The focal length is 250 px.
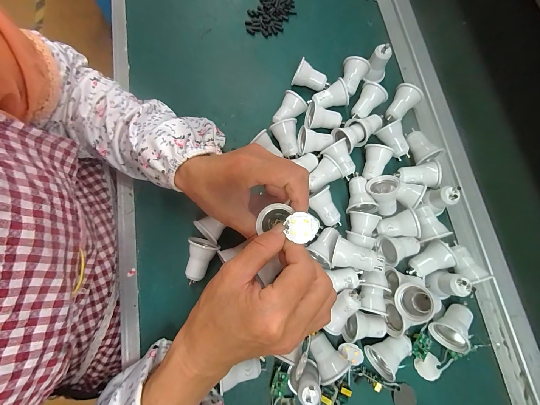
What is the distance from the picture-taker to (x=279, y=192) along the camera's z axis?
0.721 feet

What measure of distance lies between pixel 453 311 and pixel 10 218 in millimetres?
375

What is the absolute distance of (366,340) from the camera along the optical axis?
0.822ft

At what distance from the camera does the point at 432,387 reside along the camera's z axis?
9.95 inches

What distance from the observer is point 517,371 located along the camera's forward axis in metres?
0.257

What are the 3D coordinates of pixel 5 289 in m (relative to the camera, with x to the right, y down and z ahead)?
(-0.151, 0.050, 0.144)

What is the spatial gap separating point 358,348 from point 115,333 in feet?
0.902

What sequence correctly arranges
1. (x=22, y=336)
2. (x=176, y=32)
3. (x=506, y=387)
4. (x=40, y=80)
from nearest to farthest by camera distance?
(x=22, y=336), (x=40, y=80), (x=506, y=387), (x=176, y=32)

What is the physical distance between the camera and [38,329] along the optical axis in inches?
6.35

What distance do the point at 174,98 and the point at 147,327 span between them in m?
0.275

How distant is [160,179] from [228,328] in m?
0.149

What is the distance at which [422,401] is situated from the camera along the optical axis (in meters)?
0.249

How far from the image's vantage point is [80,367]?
283mm

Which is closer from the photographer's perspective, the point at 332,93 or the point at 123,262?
the point at 123,262

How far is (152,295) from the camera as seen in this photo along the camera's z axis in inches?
10.74

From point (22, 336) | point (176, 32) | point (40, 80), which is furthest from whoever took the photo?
point (176, 32)

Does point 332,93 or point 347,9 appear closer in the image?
point 332,93

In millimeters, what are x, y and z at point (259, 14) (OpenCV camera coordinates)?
(-15, -269, 359)

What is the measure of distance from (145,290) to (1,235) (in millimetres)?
153

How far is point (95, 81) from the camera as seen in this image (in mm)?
257

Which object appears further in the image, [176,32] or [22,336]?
[176,32]

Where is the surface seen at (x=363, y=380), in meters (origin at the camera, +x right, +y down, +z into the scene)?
(0.093, 0.177, 0.250)

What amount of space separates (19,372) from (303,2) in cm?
49.6
